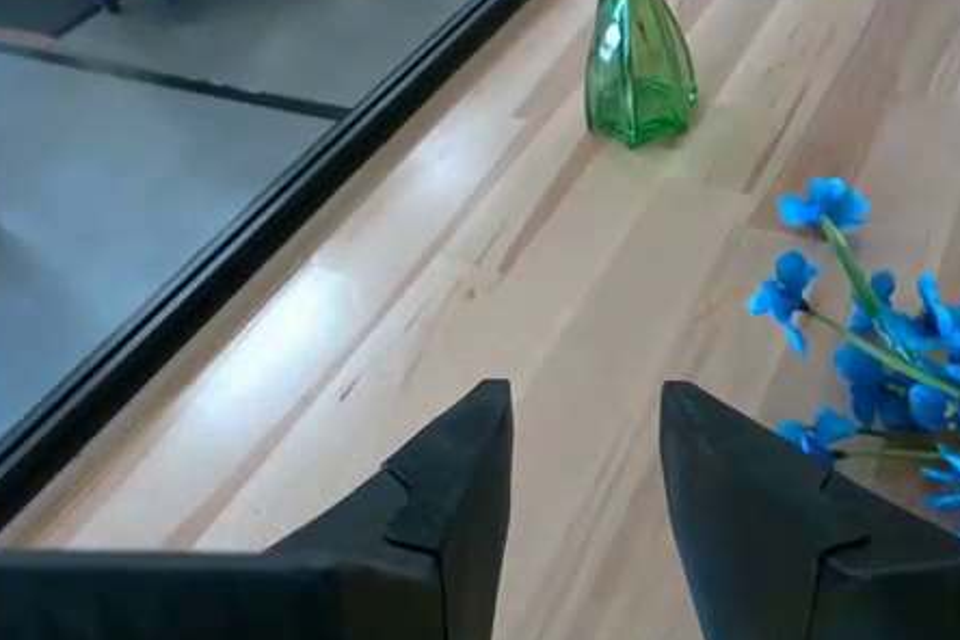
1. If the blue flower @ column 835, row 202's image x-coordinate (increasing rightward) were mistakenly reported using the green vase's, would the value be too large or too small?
too small
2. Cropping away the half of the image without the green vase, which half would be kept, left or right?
right
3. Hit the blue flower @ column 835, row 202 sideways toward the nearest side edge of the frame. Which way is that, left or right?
right
